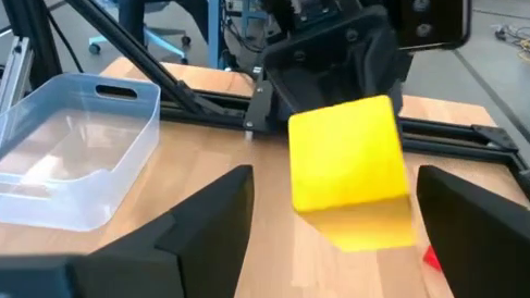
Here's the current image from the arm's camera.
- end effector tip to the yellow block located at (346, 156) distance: 1.4 cm
